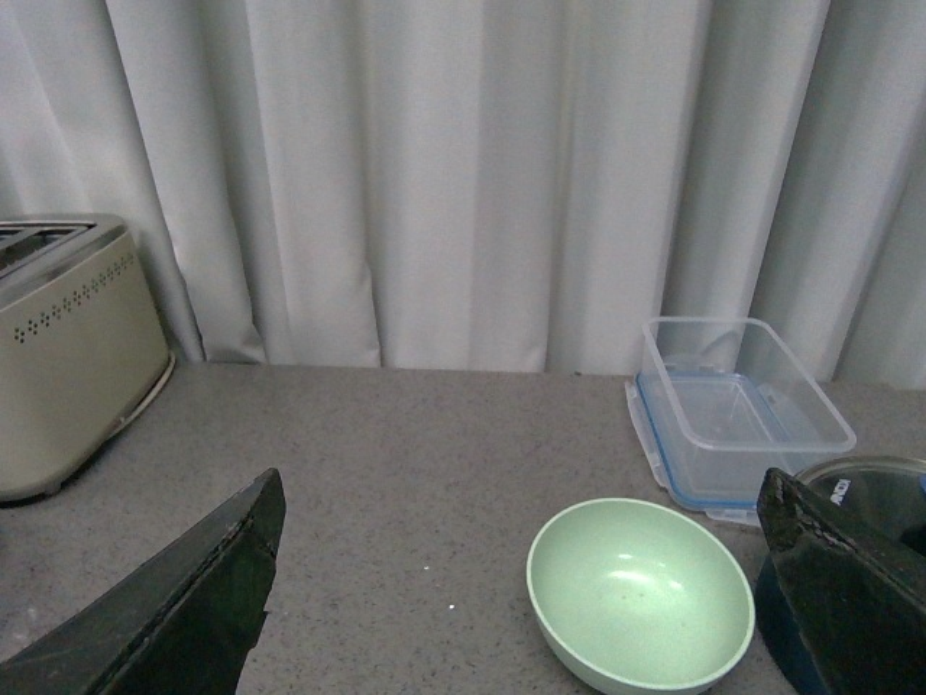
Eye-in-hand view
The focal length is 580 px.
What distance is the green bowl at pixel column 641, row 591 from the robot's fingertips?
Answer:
Estimated at 35.8 cm.
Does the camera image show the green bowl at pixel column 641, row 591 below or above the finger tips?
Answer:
The green bowl at pixel column 641, row 591 appears below the finger tips in the camera image.
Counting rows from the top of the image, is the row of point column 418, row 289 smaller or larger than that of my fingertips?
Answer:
The row number is smaller for point column 418, row 289.
